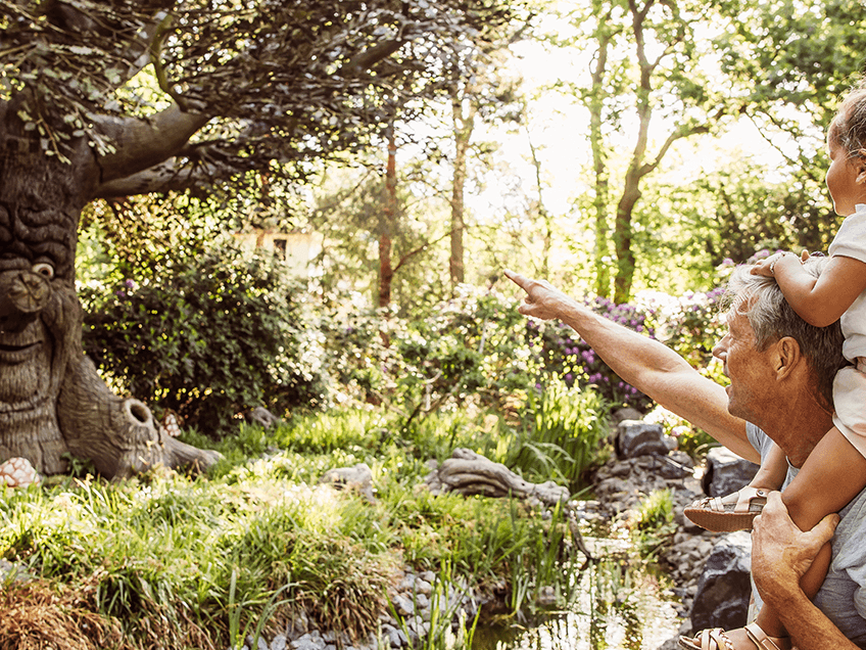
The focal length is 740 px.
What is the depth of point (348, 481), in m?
5.28
